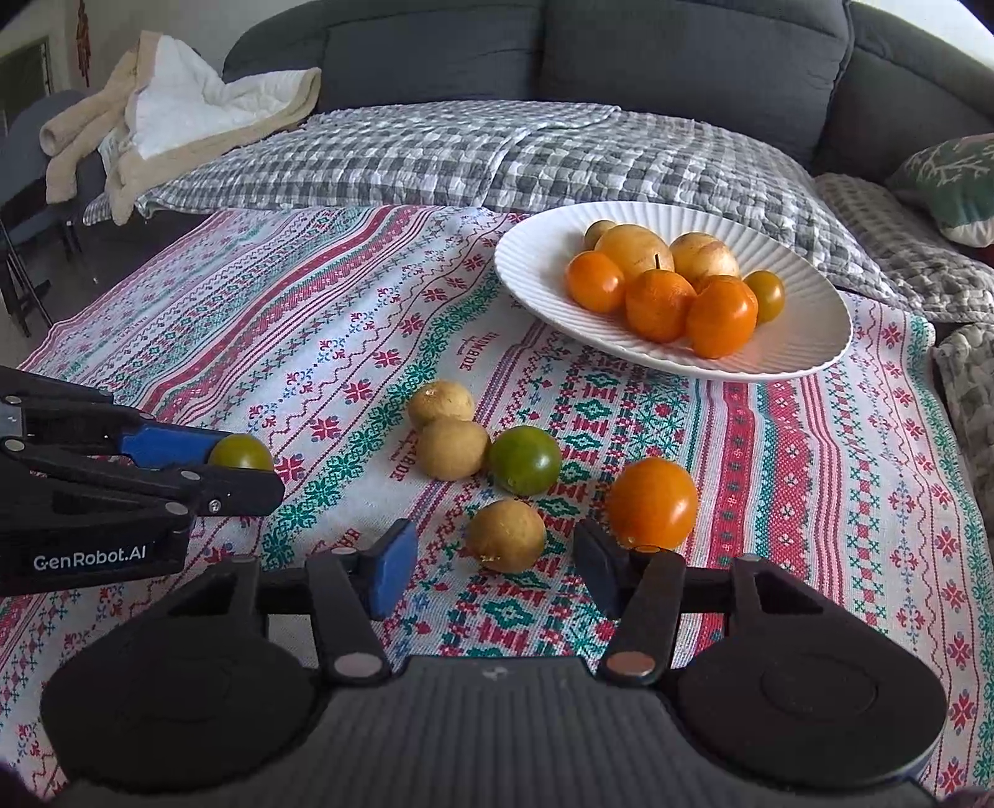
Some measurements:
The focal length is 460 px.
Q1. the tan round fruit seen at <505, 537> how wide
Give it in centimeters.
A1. 2.6 centimeters

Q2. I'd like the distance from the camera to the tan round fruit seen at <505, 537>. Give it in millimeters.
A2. 144 millimeters

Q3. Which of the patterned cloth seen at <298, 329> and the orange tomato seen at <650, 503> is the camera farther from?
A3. the patterned cloth

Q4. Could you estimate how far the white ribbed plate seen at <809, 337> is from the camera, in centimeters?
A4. 19.9 centimeters

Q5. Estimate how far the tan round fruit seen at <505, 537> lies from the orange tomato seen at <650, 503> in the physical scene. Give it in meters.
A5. 0.050 meters

